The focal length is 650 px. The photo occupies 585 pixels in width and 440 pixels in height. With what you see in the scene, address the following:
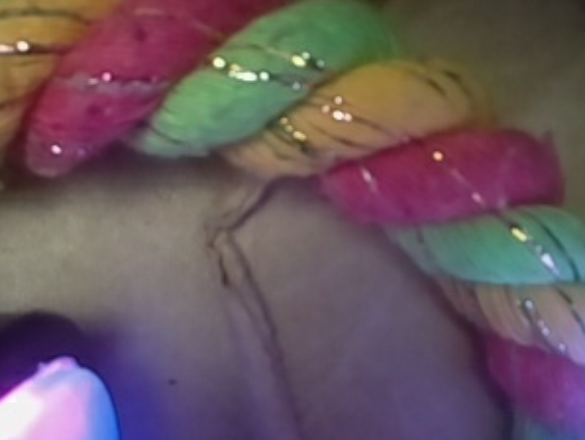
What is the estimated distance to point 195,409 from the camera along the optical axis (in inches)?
2.84

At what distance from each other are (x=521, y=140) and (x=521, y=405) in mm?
30

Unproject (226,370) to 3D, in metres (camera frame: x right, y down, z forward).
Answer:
(-0.007, 0.016, 0.072)

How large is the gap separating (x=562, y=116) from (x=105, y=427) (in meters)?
0.061

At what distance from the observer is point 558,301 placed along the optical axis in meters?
0.061

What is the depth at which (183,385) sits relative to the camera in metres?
0.072

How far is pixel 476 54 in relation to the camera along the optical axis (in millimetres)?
74

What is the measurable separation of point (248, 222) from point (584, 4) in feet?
0.157

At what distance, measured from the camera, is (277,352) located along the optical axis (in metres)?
0.072

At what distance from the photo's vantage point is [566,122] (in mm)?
74

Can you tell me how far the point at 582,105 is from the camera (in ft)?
0.244

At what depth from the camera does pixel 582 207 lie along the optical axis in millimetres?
75

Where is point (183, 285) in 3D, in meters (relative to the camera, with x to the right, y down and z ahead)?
(-0.012, 0.007, 0.072)

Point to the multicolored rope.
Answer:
(224,91)
